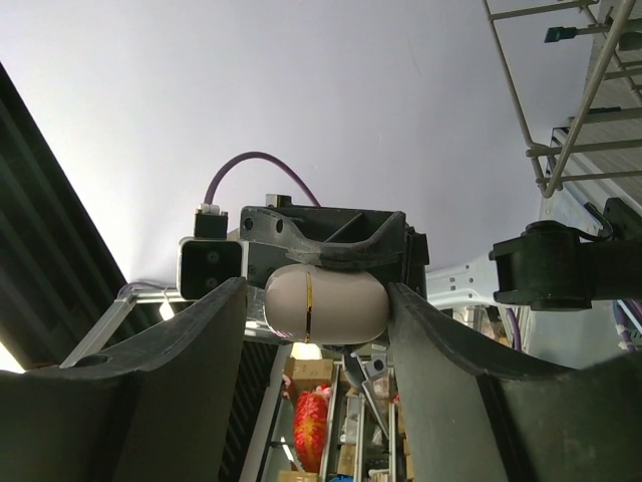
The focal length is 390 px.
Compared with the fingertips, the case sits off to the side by one centimetre right.
